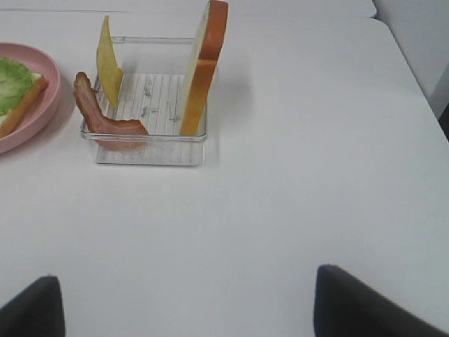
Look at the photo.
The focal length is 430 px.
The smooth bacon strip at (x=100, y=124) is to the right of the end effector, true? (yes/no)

no

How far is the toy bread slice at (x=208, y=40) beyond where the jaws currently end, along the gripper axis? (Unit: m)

about 0.332m

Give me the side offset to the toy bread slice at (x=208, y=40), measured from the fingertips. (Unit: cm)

right: 3.2cm

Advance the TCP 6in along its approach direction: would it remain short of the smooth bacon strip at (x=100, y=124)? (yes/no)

yes

